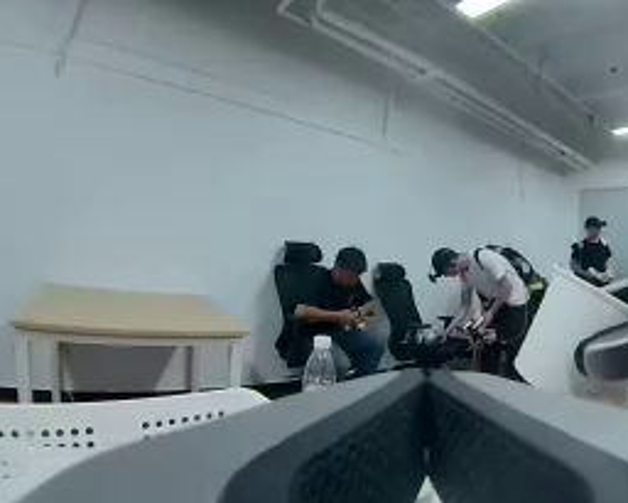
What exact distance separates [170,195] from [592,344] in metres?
2.74

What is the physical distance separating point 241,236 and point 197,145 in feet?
2.43

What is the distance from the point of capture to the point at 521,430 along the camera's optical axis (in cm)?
6.2

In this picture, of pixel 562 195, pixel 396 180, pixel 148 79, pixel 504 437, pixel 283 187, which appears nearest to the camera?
pixel 504 437

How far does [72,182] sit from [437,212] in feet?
10.62

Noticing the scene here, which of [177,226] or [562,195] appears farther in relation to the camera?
[562,195]

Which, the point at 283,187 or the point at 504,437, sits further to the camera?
the point at 283,187

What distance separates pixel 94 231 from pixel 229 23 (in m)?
1.84

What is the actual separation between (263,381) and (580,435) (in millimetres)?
3142

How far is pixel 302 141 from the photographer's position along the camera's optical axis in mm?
3030

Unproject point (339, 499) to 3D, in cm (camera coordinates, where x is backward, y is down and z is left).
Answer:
(-6.8, 4.9, -0.3)

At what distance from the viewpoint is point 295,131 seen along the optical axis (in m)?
3.00

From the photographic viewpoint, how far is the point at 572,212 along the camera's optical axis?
528.6 centimetres

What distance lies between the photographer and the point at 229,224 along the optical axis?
2.81 m

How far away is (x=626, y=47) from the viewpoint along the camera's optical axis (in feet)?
9.11

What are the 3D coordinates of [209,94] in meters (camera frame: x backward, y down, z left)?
(-2.665, -1.144, 0.820)

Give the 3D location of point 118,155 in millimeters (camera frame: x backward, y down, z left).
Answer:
(-2436, -604, 1342)

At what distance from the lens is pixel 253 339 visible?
115.99 inches

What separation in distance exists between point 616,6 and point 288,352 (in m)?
4.26

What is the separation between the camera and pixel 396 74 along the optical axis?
344.1cm

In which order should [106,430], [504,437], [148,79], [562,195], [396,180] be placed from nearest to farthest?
[504,437]
[106,430]
[148,79]
[396,180]
[562,195]

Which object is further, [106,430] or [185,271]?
[185,271]

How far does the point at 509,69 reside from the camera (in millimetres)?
3839
